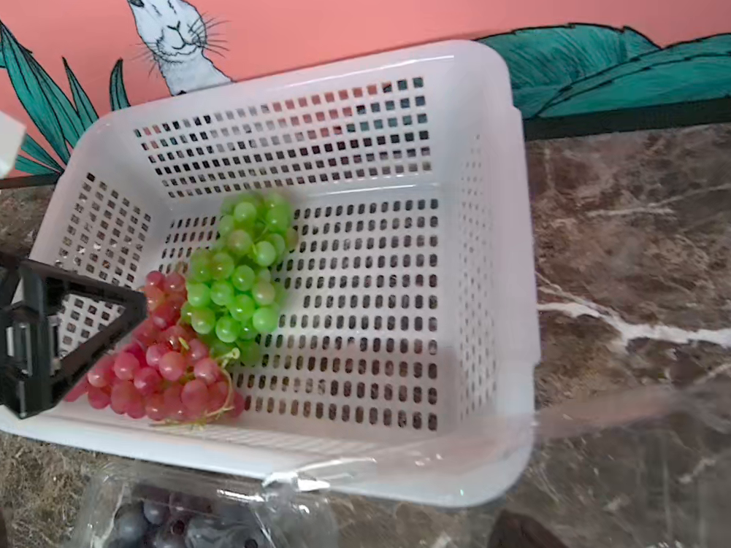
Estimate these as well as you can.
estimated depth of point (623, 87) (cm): 43
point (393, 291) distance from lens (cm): 39
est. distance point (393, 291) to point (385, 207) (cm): 7
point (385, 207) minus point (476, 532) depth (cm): 10
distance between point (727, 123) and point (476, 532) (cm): 31
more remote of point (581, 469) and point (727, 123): point (727, 123)
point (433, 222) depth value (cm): 41
